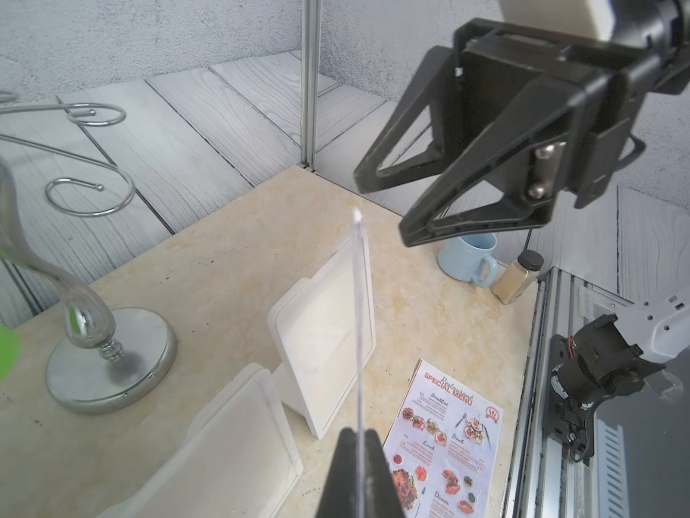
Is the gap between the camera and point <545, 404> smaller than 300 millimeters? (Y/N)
N
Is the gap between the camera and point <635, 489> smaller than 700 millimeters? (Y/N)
Y
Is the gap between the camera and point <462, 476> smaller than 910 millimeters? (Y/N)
Y
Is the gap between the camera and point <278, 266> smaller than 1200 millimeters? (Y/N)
Y
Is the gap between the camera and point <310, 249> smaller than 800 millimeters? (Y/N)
Y
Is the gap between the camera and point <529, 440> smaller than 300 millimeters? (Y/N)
N
